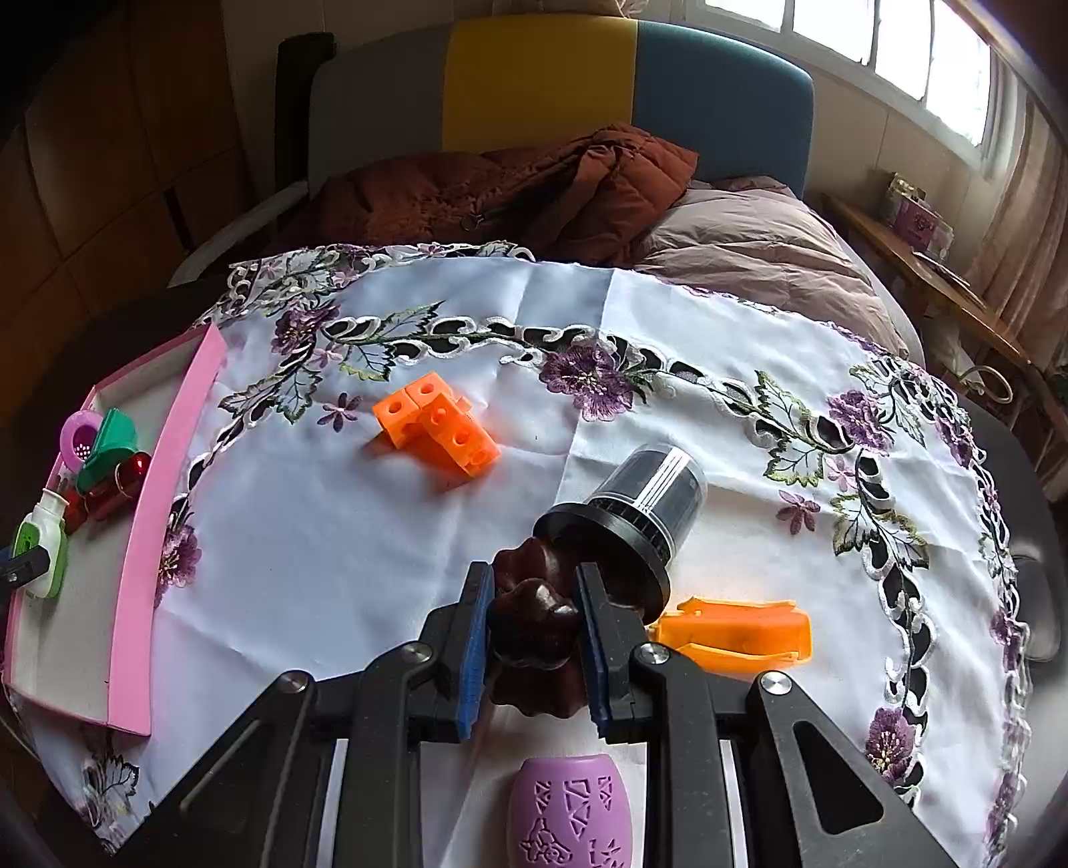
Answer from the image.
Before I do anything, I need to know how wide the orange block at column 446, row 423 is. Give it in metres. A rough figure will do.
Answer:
0.02 metres
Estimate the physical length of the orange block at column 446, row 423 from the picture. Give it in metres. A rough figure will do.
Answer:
0.04 metres
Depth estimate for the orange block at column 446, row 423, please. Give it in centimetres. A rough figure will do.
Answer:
20 centimetres
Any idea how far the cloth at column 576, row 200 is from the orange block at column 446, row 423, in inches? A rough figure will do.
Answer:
17 inches
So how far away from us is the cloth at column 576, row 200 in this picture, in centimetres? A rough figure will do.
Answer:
45 centimetres
